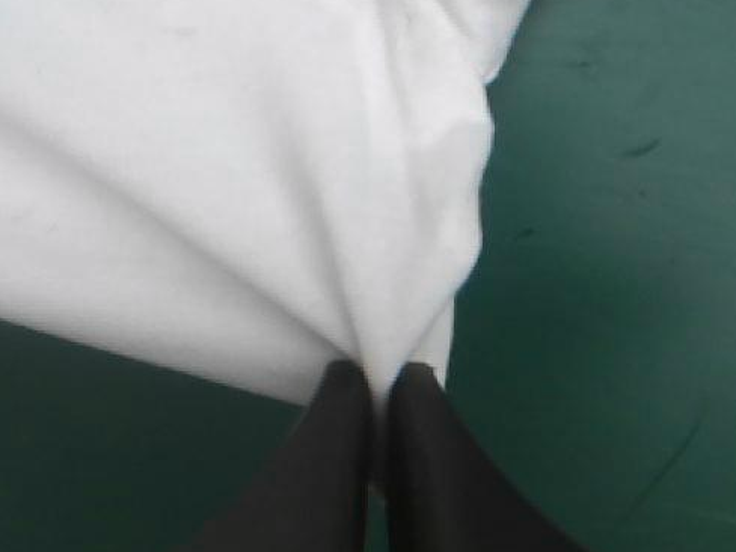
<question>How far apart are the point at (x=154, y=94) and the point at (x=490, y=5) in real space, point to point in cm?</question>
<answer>Approx. 6.8 cm</answer>
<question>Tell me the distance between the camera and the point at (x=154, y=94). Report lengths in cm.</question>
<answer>Approx. 14.6 cm</answer>
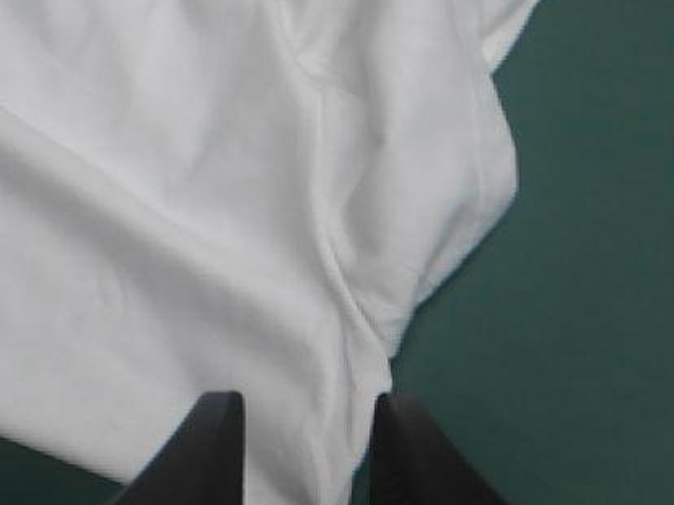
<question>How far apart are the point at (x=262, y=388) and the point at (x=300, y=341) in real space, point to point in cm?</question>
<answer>Approx. 2.2 cm</answer>
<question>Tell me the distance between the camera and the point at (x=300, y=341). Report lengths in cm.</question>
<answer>Approx. 29.4 cm</answer>
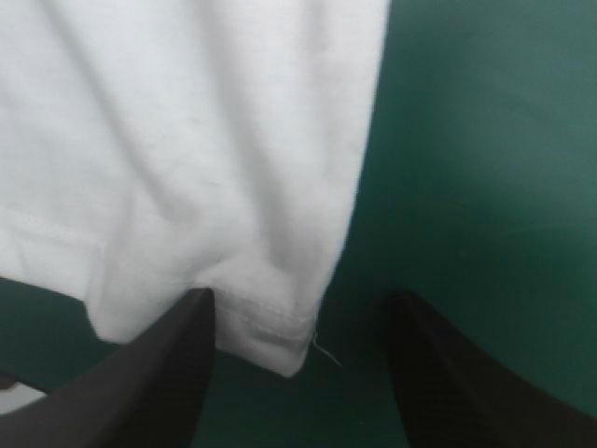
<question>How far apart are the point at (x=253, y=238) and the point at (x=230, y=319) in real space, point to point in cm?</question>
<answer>Approx. 2.5 cm</answer>
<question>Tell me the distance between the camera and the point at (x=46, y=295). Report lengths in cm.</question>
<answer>Approx. 14.2 cm</answer>
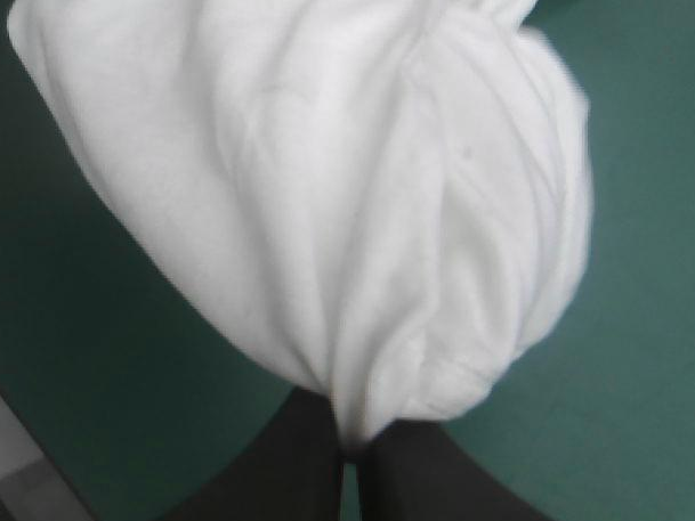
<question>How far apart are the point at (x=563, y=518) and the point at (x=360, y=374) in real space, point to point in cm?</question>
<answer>Approx. 20.4 cm</answer>
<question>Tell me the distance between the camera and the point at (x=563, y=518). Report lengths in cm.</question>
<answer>Approx. 25.3 cm</answer>
